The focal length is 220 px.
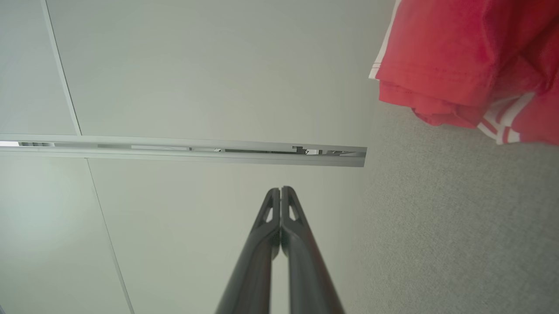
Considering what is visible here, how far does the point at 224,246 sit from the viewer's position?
83.2 centimetres

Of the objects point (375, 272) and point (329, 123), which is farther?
point (329, 123)

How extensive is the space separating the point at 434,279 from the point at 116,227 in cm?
97.7

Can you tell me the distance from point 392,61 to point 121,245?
3.381 feet

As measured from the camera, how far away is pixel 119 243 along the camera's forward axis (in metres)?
0.82

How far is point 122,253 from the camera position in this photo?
83.5 centimetres

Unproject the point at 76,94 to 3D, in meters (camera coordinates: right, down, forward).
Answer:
(-0.661, -0.262, 0.675)

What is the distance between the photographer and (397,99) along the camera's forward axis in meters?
0.23

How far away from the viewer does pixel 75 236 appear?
81.4 centimetres

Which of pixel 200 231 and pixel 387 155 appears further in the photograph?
pixel 200 231

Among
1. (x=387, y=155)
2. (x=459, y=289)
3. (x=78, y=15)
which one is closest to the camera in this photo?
(x=459, y=289)

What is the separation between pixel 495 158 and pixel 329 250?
2.414 feet

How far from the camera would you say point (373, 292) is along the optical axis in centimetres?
32.3

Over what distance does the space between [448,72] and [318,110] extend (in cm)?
54.4

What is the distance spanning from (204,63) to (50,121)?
0.56 m

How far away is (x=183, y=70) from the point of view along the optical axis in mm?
655

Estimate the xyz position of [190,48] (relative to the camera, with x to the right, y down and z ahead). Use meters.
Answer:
(-0.265, -0.377, 0.635)

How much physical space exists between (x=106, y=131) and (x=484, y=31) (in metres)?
0.93

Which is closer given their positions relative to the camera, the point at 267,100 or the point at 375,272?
the point at 375,272

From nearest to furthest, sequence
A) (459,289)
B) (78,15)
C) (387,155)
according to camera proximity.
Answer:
(459,289)
(387,155)
(78,15)

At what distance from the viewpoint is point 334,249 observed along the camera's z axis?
32.33 inches

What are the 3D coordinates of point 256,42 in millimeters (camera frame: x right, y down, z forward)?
(-66, -389, 624)

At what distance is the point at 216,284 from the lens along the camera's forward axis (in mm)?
882
